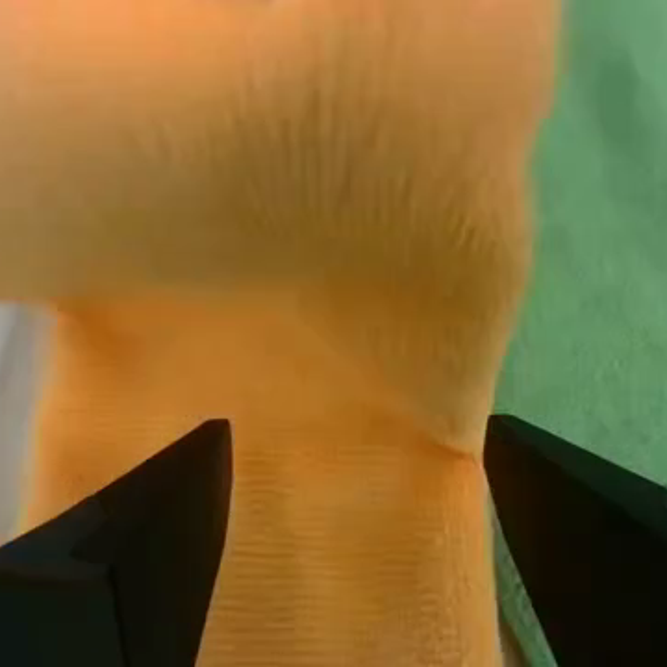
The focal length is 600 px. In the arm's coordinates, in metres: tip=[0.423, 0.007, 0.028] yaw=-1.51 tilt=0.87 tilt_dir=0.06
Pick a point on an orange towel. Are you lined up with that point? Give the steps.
Orange towel: at (349, 538)
Going straight down, the gripper lands at: (347, 482)
Error right in the image ~ -0.001 m
Error up in the image ~ -0.012 m
Image right, in the arm's axes = (cos(yaw), sin(yaw)) = (cos(-1.51), sin(-1.51)) = (0.061, -0.998)
Image up, in the arm's axes = (-sin(yaw), cos(yaw)) = (0.998, 0.061)
Move = error right * image right + error up * image up = -0.001 * (0.061, -0.998) + (-0.012) * (0.998, 0.061) = (-0.012, 0.000) m
Target = tip + move = (0.423, 0.007) + (-0.012, 0.000) = (0.411, 0.007) m
Distance to move = sqrt((-0.012)**2 + 0.000**2) = 0.012 m
Lined up (within 0.02 m)? 0.012 < 0.02, so yes
